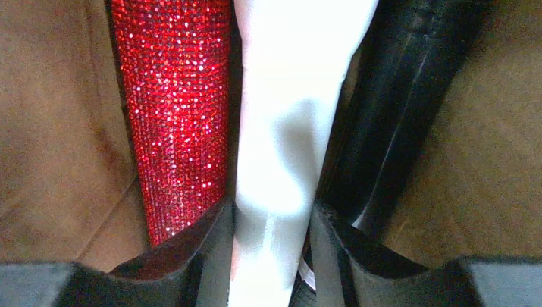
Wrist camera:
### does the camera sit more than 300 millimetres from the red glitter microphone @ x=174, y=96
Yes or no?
No.

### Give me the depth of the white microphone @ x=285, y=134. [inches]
Approximately 5 inches.

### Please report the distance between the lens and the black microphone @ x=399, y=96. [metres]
Approximately 0.12 metres.

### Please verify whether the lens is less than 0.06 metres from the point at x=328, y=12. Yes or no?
No.

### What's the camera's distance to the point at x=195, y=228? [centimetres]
Approximately 10 centimetres.

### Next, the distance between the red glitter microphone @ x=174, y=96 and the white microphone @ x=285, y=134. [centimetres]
Approximately 4 centimetres.

